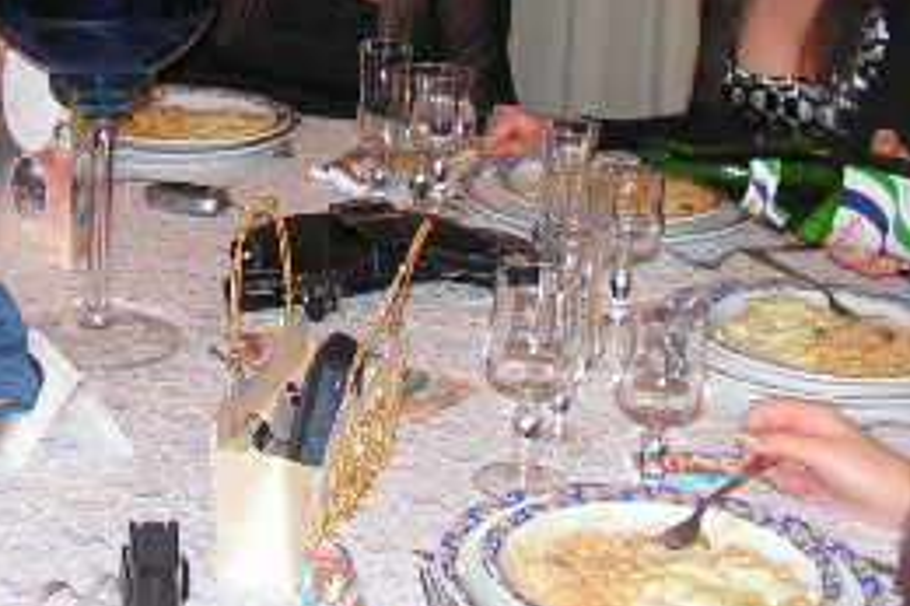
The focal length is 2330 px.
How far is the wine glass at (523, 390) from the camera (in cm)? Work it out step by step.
Edge pixels: (535, 259), (521, 492)
Real size ≈ 16.3 cm
Size in pixels = √((535 − 521)² + (492 − 259)²) = 233 px
Depth = focal length × real size ÷ size in pixels = 2330 × 16.3 ÷ 233 = 163.0 cm
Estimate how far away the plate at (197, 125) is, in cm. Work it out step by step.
Edge pixels: (122, 124), (297, 124)
Real size ≈ 18.9 cm
Size in pixels = 297 − 122 = 175 px
Depth = focal length × real size ÷ size in pixels = 2330 × 18.9 ÷ 175 = 251.6 cm
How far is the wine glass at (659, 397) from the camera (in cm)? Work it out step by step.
Edge pixels: (659, 297), (659, 473)
Real size ≈ 12.0 cm
Size in pixels = 473 − 297 = 176 px
Depth = focal length × real size ÷ size in pixels = 2330 × 12.0 ÷ 176 = 158.9 cm
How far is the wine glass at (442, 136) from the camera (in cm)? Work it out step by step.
Edge pixels: (446, 63), (437, 209)
Real size ≈ 14.2 cm
Size in pixels = √((446 − 437)² + (209 − 63)²) = 146 px
Depth = focal length × real size ÷ size in pixels = 2330 × 14.2 ÷ 146 = 226.6 cm
